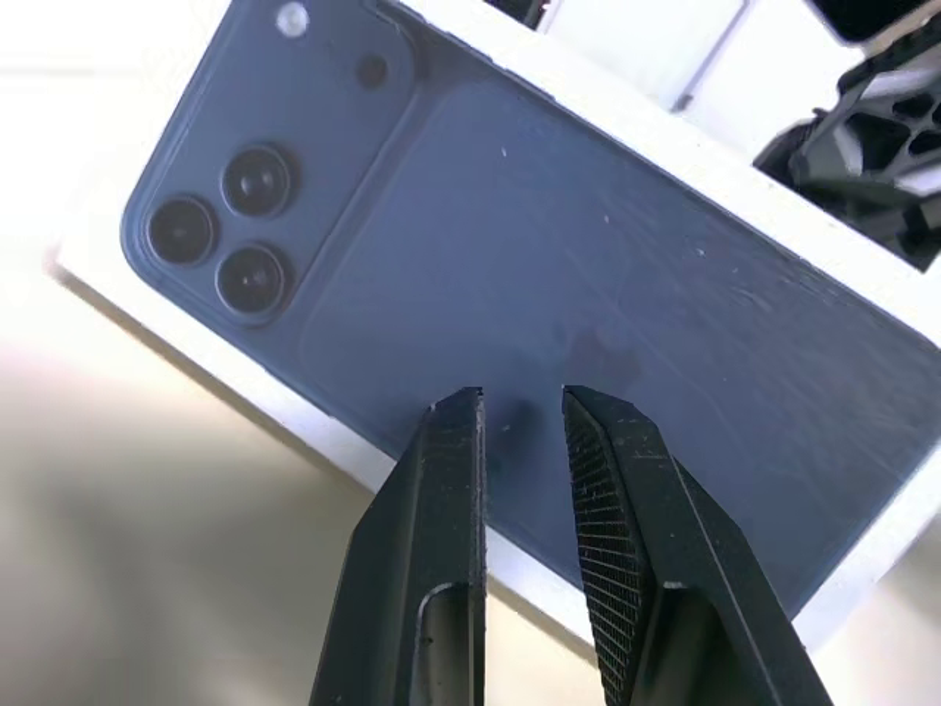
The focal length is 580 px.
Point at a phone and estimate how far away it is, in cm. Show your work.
Location: (374, 209)
Edge pixels: (183, 96), (860, 533)
Apparent size = √((860 - 183)² + (533 - 96)²) = 806 px
Actual size ≈ 15.9 cm
Depth = focal length × actual size / apparent size = 580 × 15.9 / 806 = 11.4 cm
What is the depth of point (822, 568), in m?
0.104
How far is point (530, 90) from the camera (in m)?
0.112
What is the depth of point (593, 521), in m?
0.077
